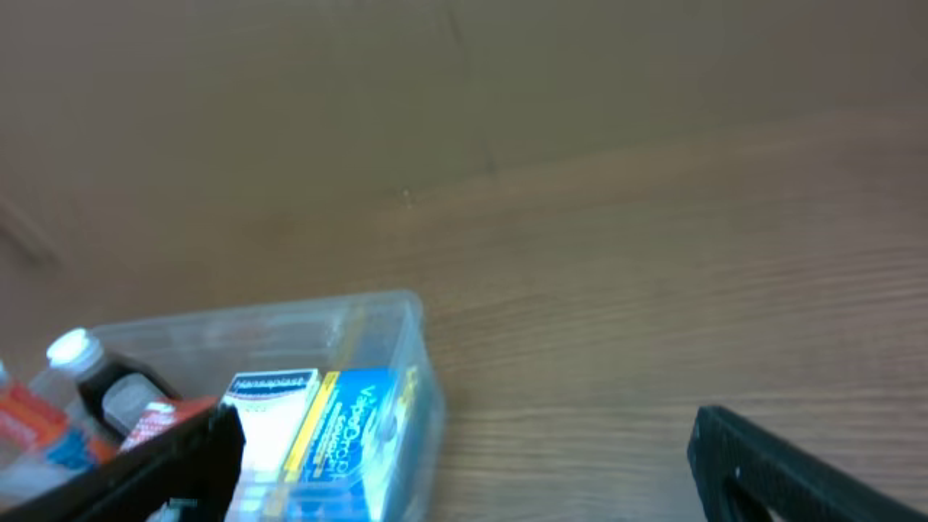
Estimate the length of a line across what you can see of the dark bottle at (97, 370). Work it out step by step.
Real span ≈ 8.6 cm
Endpoints: (61, 337), (143, 412)
Span in the image = √((143 − 61)² + (412 − 337)²) = 111 px
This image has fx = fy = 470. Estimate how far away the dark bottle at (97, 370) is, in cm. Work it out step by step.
Depth = focal length × real span / span in the image = 470 × 8.6 / 111 = 36.4 cm
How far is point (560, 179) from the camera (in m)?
0.572
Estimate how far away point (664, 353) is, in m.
0.338
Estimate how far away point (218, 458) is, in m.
0.087
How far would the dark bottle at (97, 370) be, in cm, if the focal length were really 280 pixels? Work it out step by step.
Depth = focal length × real span / span in the image = 280 × 8.6 / 111 = 21.7 cm
